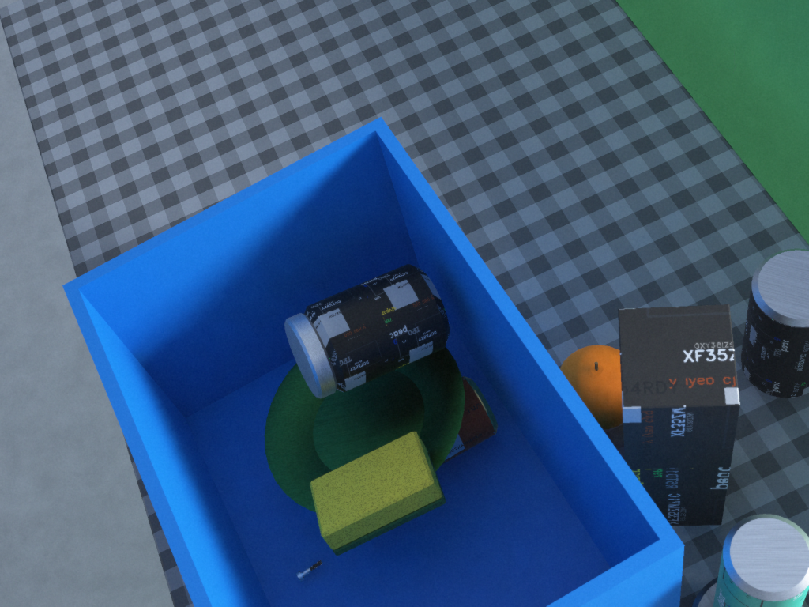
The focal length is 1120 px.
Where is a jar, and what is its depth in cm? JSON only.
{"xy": [368, 330], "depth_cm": 80.4}
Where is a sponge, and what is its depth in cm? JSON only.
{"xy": [376, 493], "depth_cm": 78.1}
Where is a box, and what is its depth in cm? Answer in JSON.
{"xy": [680, 407], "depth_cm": 67.2}
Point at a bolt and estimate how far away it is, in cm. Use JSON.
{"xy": [307, 571], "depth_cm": 87.5}
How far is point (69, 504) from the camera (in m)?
2.03
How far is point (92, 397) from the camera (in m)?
2.14
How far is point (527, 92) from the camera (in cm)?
109.5
